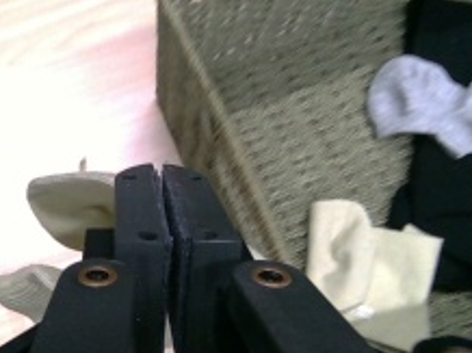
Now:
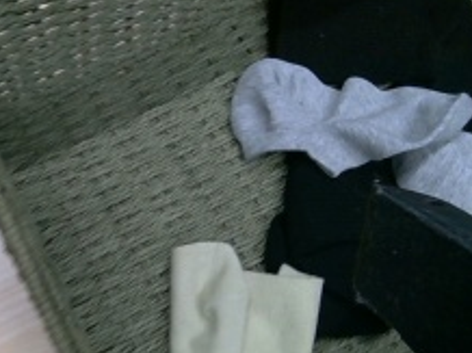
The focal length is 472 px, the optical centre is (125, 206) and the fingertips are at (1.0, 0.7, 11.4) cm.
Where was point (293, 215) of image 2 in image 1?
[417, 186]
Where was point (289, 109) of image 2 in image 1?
[423, 98]
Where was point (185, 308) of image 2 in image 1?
[321, 249]
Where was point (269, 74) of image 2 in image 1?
[408, 68]
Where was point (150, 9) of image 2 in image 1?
[315, 6]
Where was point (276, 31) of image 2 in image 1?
[413, 33]
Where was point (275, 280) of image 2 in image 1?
[400, 236]
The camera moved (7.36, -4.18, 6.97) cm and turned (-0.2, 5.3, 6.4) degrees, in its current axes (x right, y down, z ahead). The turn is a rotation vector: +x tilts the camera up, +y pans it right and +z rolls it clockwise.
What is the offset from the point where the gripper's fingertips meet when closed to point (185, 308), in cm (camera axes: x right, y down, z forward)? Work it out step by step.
Same point in image 1: (321, 249)
Lens distortion: small
Corrected for the turn = (321, 249) rotated by (0.2, -5.3, -6.4) degrees = (275, 227)
Shift in x = 275 - 185 = 90 px
Pixels from centre = 275 - 125 = 150 px
Depth = (focal length * move right - pixels from centre * move ahead) / shift = (472 * 7.36 - 150 * 6.97) / 90 = (3473.92 - 1045.5) / 90 = 2428.42 / 90 = 27.0 cm
Right of the camera = (x - centre x) * depth / focal length = (185 - 125) * 27.0 / 472 = 3.4 cm
Down from the camera = (y - centre y) * depth / focal length = (308 - 206) * 27.0 / 472 = 5.8 cm
Offset = (right, down, depth) - fingertips = (3.4, 5.8, 27.0) - (1.0, 0.7, 11.4) = (2.4, 5.1, 15.6) cm
Is that point where the fingertips would close? no
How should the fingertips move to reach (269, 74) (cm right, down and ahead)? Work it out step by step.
Same point in image 1: (408, 68)
Lens distortion: small
Corrected for the turn = (408, 68) rotated by (0.2, -5.3, -6.4) degrees = (336, 46)
Shift in x = 336 - 269 = 67 px
Pixels from centre = 336 - 125 = 211 px
Depth = (focal length * move right - pixels from centre * move ahead) / shift = (472 * 7.36 - 211 * 6.97) / 67 = (3473.92 - 1470.67) / 67 = 2003.25 / 67 = 29.9 cm
Right of the camera = (x - centre x) * depth / focal length = (269 - 125) * 29.9 / 472 = 9.1 cm
Down from the camera = (y - centre y) * depth / focal length = (74 - 206) * 29.9 / 472 = -8.4 cm
Offset = (right, down, depth) - fingertips = (9.1, -8.4, 29.9) - (1.0, 0.7, 11.4) = (8.1, -9.1, 18.5) cm
Is that point where the fingertips would close? no
